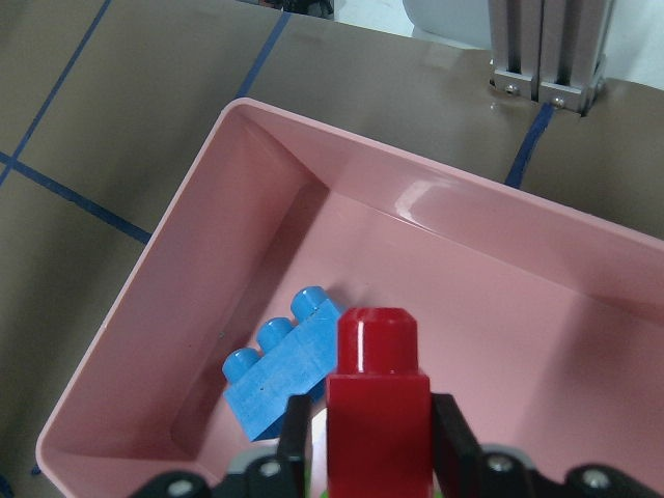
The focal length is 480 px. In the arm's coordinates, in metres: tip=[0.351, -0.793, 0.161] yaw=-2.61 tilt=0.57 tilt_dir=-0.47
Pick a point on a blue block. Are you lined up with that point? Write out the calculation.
Blue block: pixel (298, 358)
Going straight down, the gripper lands at: (369, 422)
Error right in the picture ≈ -0.079 m
Error up in the picture ≈ 0.041 m
Picture right, in the arm's axes = (cos(yaw), sin(yaw)) = (cos(-2.61), sin(-2.61)) = (-0.862, -0.507)
Picture up, in the arm's axes = (-sin(yaw), cos(yaw)) = (0.507, -0.862)
Move = error right · picture right + error up · picture up = -0.079 · (-0.862, -0.507) + 0.041 · (0.507, -0.862) = (0.089, 0.005) m
Goal = tip + move = (0.351, -0.793) + (0.089, 0.005) = (0.440, -0.788) m
Length of the move = √(0.089² + 0.005²) = 0.089 m
Lined up (within 0.02 m)? 0.089 ≥ 0.02, so no
